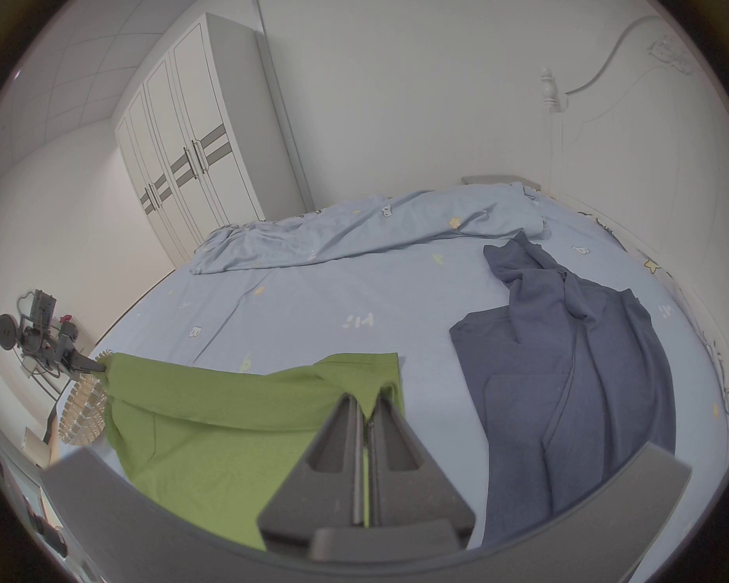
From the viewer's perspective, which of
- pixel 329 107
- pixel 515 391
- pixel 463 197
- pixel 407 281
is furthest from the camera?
pixel 329 107

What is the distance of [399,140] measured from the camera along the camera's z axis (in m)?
1.128

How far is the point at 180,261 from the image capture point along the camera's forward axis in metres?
1.607

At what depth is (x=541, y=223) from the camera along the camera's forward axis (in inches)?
15.68

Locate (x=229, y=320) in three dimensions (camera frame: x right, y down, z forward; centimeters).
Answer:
(-30.2, 6.6, 40.0)

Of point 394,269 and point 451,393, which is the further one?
point 394,269

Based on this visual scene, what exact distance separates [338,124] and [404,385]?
1.554 metres

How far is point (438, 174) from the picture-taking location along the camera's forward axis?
1.212 metres

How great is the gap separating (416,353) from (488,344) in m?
0.093

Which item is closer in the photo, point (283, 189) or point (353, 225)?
point (353, 225)

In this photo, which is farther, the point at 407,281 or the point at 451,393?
the point at 407,281

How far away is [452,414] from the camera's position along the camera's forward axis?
182 mm

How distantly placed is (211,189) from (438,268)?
1.492m

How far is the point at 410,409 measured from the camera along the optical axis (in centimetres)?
19.8

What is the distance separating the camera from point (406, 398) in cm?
20.9

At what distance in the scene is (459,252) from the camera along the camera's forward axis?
1.408 ft

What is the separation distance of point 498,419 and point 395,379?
0.119 meters

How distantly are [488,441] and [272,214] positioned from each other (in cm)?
141.5

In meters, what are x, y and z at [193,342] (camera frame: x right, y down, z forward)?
(-0.385, 0.115, 0.362)

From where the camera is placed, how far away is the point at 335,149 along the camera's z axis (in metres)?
1.246

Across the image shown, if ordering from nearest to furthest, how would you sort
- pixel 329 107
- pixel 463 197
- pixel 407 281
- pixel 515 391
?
pixel 515 391 < pixel 407 281 < pixel 463 197 < pixel 329 107

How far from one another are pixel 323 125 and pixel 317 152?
0.673 feet

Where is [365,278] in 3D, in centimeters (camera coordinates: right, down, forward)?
(0.1, -2.6, 42.0)
